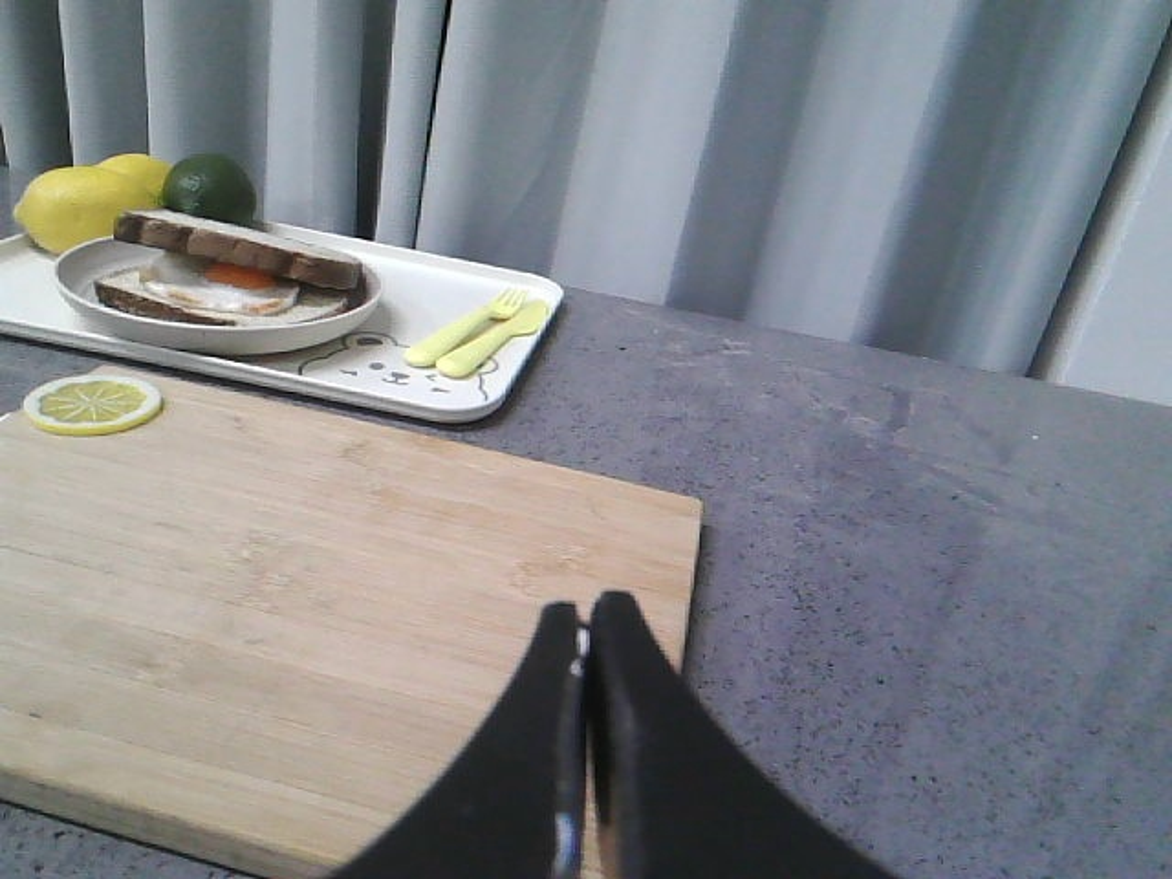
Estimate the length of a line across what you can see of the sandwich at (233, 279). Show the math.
Real span ≈ 13.2 cm
Opposite edges: (147, 261), (356, 306)
Span in pixels = √((356 - 147)² + (306 - 261)²) = 214 px
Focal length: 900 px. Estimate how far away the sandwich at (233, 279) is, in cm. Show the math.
Distance from the camera = focal length · real span / span in pixels = 900 · 13.2 / 214 = 55.5 cm
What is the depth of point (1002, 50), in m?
0.685
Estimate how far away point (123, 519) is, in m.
0.368
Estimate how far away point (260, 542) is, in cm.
36.7
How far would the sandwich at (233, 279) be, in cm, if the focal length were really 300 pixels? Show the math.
Distance from the camera = focal length · real span / span in pixels = 300 · 13.2 / 214 = 18.5 cm
